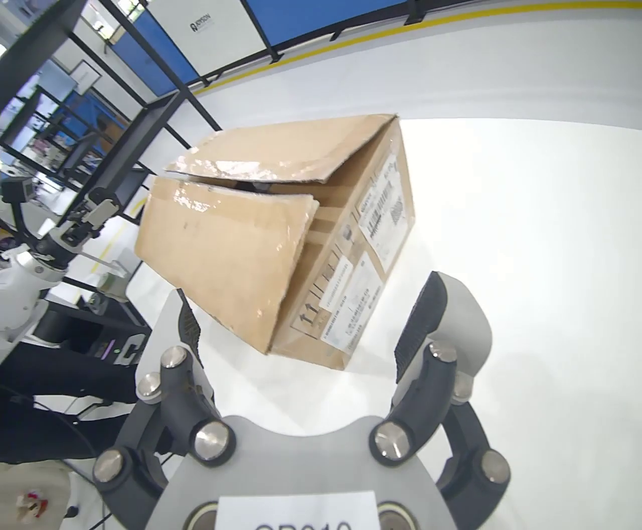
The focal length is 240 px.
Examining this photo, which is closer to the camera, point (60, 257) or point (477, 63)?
point (60, 257)

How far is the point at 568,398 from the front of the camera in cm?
19.7

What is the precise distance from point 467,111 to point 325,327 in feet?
4.90

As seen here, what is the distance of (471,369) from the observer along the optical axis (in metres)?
0.08

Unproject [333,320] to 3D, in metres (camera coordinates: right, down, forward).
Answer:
(0.019, 0.058, 0.244)

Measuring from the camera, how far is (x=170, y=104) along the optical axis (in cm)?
70.8

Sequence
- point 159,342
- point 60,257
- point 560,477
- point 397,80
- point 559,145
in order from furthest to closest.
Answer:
point 397,80
point 60,257
point 559,145
point 560,477
point 159,342

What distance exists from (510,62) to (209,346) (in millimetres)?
1925

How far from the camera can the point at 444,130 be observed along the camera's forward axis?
38.3 cm

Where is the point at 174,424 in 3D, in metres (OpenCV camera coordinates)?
(-0.036, 0.042, 0.062)

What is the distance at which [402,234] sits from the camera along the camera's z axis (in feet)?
1.04

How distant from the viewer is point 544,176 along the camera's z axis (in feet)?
0.93

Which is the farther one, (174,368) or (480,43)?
(480,43)

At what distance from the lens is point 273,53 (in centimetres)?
249.4

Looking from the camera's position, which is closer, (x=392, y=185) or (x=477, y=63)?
(x=392, y=185)

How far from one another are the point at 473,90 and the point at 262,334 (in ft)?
5.58

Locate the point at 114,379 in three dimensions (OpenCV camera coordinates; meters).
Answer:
(-0.682, 0.395, 0.800)

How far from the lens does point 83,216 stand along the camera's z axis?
15.00 inches

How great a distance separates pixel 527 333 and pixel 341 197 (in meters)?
0.23

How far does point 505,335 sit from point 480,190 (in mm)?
189

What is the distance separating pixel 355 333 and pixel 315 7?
2972 millimetres

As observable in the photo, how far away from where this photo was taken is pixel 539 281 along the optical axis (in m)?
0.24

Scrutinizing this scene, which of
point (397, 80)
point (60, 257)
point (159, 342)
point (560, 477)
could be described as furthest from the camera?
point (397, 80)
